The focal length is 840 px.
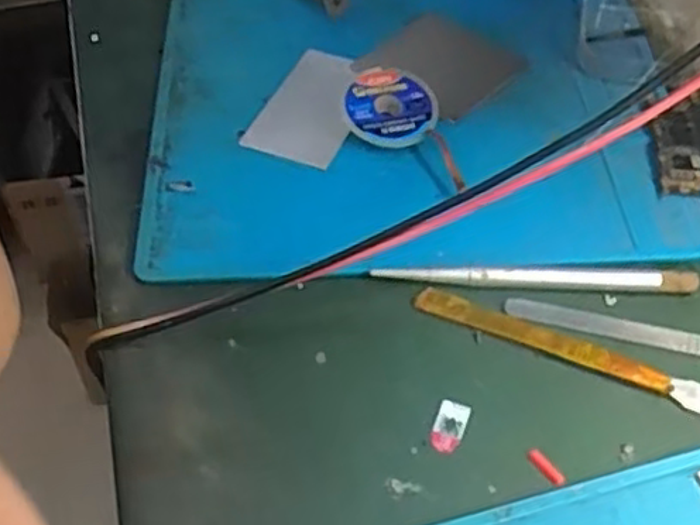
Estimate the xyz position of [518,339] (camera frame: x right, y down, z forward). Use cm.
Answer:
(6.4, 2.9, 32.1)

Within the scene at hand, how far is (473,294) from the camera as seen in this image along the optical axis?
336 millimetres

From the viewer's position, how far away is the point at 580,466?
0.942 feet

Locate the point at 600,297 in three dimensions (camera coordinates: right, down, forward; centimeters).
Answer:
(10.0, 1.4, 33.7)

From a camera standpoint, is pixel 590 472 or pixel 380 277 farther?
pixel 380 277

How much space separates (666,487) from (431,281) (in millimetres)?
114

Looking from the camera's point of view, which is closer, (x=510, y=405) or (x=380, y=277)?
(x=510, y=405)

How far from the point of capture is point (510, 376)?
31.2 cm

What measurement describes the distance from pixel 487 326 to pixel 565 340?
0.096ft

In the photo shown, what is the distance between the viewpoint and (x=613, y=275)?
33.7 cm

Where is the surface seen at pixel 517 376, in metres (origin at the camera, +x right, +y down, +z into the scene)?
(0.062, 0.042, 0.312)

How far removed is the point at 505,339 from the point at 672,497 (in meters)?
0.080

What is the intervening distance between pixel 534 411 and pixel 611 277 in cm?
7.1

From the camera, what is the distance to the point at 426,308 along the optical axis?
0.332 m

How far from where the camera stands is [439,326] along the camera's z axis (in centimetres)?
32.7

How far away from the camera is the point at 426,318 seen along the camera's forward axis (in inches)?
13.01

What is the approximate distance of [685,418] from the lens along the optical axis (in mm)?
301

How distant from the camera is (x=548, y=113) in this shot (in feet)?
1.314

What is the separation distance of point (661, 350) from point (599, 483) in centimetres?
6.4
